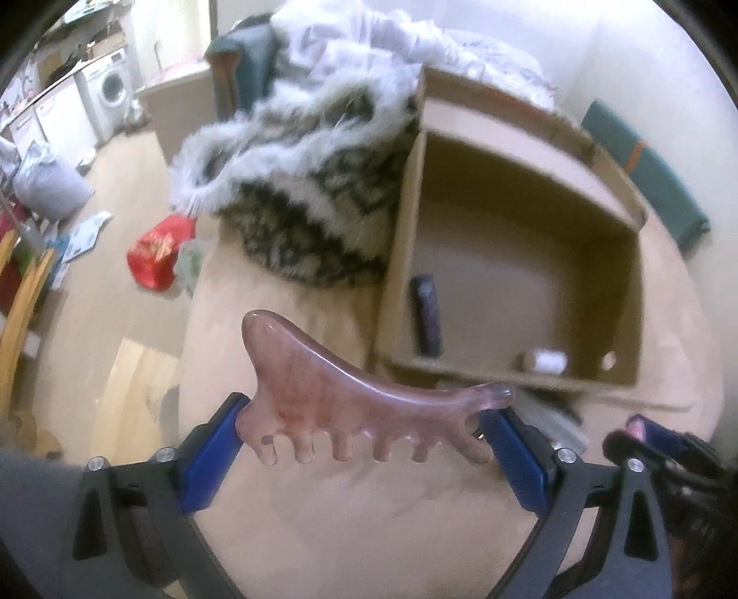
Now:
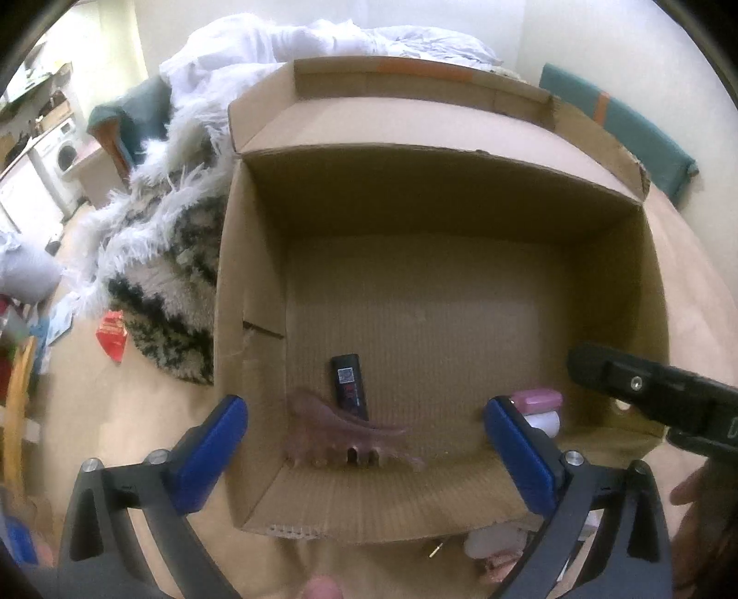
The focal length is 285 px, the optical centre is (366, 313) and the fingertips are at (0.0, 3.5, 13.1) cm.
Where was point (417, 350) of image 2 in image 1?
[478, 293]
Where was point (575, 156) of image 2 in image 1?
[601, 190]
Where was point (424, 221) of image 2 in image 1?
[500, 206]
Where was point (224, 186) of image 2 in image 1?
[378, 140]
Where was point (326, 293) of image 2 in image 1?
[432, 237]
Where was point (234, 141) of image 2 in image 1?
[422, 119]
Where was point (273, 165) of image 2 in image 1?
[437, 143]
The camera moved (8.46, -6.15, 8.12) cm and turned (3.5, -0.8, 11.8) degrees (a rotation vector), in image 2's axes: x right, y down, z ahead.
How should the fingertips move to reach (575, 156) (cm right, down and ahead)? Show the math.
Match in image 1: (601, 190)
Lens distortion: too large to triangulate
Depth by eye ≈ 16.1 cm
Right of the camera ≈ 17.4 cm
Down from the camera ≈ -13.0 cm
Offset = (right, down, depth) - fingertips = (17.4, -13.0, 16.1) - (0.0, 3.5, 13.1) = (17.4, -16.5, 3.0) cm
Between the fingers? no
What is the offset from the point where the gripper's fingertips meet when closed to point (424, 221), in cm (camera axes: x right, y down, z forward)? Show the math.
Match in image 1: (500, 206)
Lens distortion: too large to triangulate
Depth by eye ≈ 20.1 cm
Right of the camera ≈ 4.3 cm
Down from the camera ≈ -6.8 cm
Offset = (right, down, depth) - fingertips = (4.3, -6.8, 20.1) - (0.0, 3.5, 13.1) = (4.3, -10.3, 7.0) cm
Between the fingers? no
